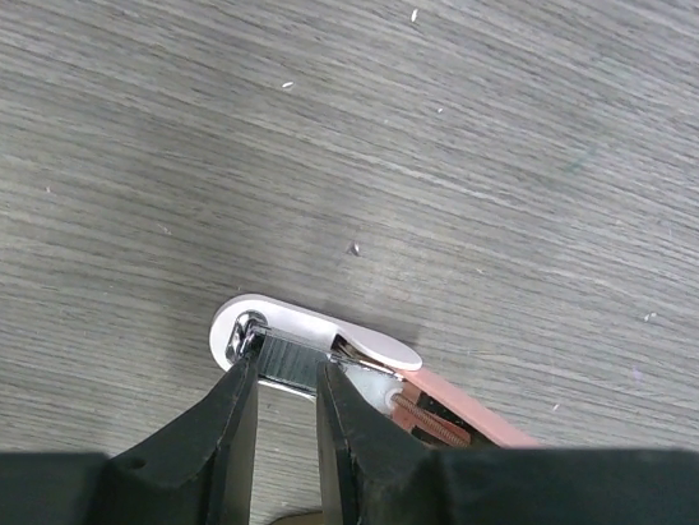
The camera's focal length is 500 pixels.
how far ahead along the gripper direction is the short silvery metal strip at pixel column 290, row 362 1.1 centimetres
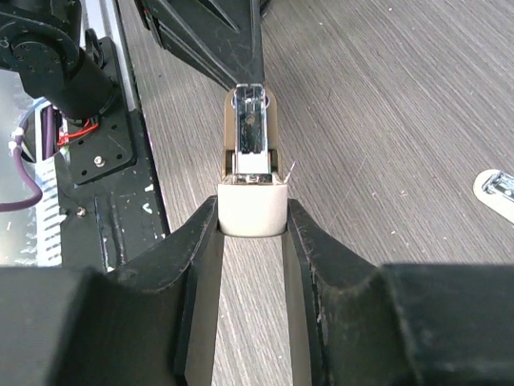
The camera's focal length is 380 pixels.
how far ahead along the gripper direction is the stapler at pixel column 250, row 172 1.7 centimetres
